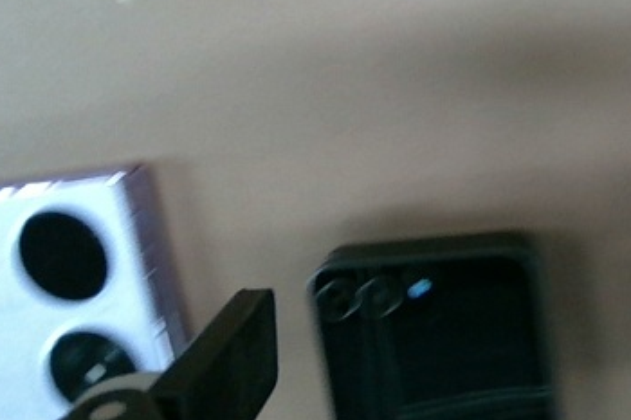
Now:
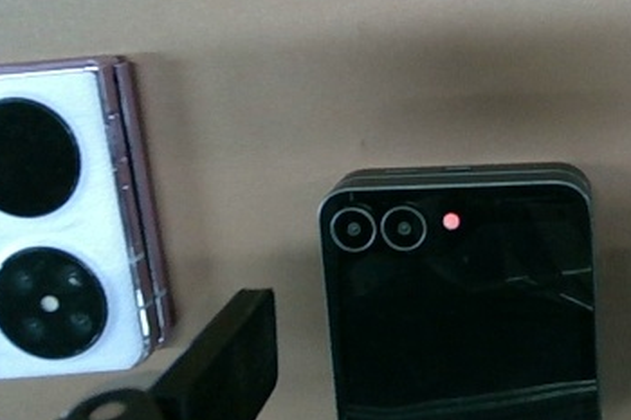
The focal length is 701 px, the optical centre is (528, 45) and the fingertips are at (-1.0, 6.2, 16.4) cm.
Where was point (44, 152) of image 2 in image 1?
[80, 250]
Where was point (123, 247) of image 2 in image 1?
[149, 324]
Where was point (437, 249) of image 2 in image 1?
[408, 311]
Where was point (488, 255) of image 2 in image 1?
[453, 314]
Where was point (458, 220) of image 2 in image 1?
[428, 284]
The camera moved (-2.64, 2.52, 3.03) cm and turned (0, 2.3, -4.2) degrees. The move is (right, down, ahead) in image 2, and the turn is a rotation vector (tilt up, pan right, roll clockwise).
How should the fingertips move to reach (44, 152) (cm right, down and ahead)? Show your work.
Same point in image 1: (80, 250)
Lens distortion: small
Without the rotation = (80, 250) rotated by (0, -2.3, 4.2) degrees = (25, 220)
Disparity in y = 220 - 152 = 68 px
Pixels from centre = 220 - 45 = 175 px
Depth = (focal length · move down - pixels from centre · move ahead) / disparity = (701 · 2.52 - 175 · 3.03) / 68 = (1766.52 - 530.25) / 68 = 1236.27 / 68 = 18.2 cm
Right of the camera = (x - centre x) · depth / focal length = (44 - 528) · 18.2 / 701 = -12.6 cm
Down from the camera = (y - centre y) · depth / focal length = (152 - 45) · 18.2 / 701 = 2.8 cm
From the fingertips = (right, down, depth) - fingertips = (-12.6, 2.8, 18.2) - (-1.0, 6.2, 16.4) = (-11.6, -3.4, 1.8) cm
Between the fingers? no
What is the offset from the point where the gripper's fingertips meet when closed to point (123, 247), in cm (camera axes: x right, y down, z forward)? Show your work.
Same point in image 1: (149, 324)
Lens distortion: small
Without the rotation = (149, 324) rotated by (0, -2.3, 4.2) degrees = (92, 300)
Disparity in y = 300 - 247 = 53 px
Pixels from centre = 300 - 45 = 255 px
Depth = (focal length · move down - pixels from centre · move ahead) / disparity = (701 · 2.52 - 255 · 3.03) / 53 = (1766.52 - 772.65) / 53 = 993.87 / 53 = 18.8 cm
Right of the camera ≈ -11.0 cm
Down from the camera ≈ 5.5 cm
From the fingertips = (right, down, depth) - fingertips = (-11.0, 5.5, 18.8) - (-1.0, 6.2, 16.4) = (-10.0, -0.7, 2.4) cm
Between the fingers? no
